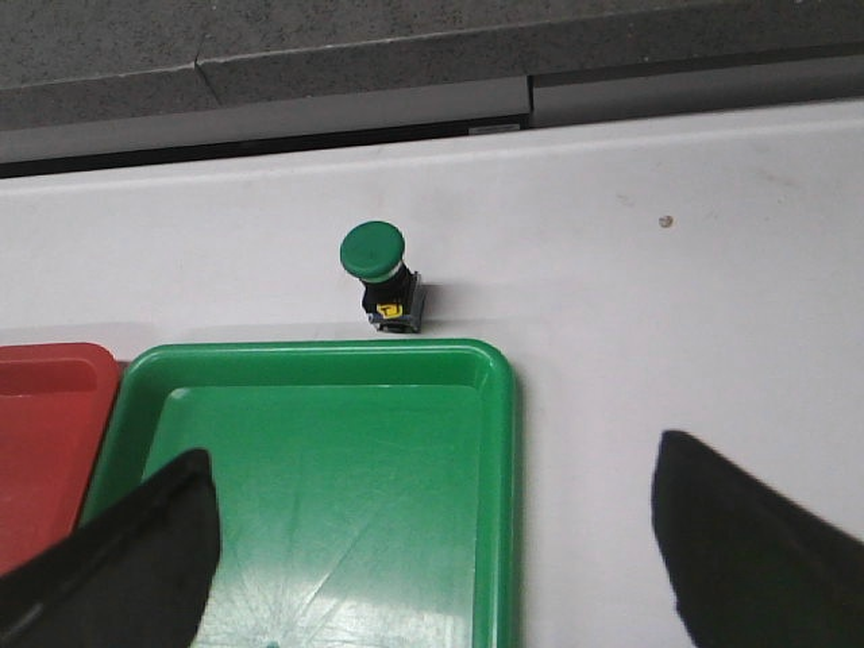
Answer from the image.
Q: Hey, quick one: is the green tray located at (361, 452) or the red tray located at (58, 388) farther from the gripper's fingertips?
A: The red tray
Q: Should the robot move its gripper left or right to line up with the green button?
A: Left
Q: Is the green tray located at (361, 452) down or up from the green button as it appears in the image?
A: Down
